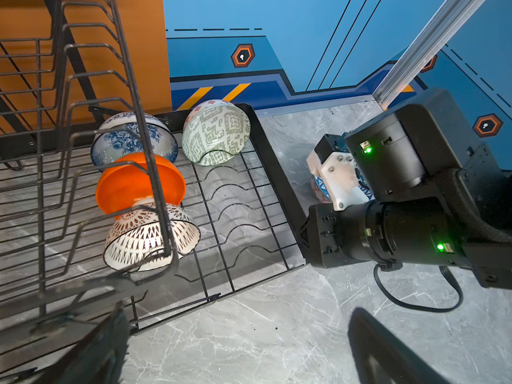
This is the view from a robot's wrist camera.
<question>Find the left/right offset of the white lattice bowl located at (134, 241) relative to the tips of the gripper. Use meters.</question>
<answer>left: 0.113</answer>
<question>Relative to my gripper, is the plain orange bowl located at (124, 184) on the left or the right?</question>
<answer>left</answer>
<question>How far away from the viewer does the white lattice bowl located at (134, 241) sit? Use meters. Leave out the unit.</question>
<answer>0.249</answer>
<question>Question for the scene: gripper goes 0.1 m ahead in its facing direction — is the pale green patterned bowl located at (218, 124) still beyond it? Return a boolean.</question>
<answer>true</answer>
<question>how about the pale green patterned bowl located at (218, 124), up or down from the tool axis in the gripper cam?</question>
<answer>up</answer>
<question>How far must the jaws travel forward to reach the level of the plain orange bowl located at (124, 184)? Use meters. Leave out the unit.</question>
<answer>0.204</answer>
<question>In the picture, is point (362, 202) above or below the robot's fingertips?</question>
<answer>above</answer>
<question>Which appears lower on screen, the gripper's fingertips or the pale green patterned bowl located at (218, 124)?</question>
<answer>the gripper's fingertips</answer>
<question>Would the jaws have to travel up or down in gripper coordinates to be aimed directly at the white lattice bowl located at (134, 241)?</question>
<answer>down</answer>
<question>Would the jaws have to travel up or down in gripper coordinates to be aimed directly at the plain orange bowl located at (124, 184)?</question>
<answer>down</answer>
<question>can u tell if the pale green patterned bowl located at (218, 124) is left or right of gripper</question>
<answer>left</answer>
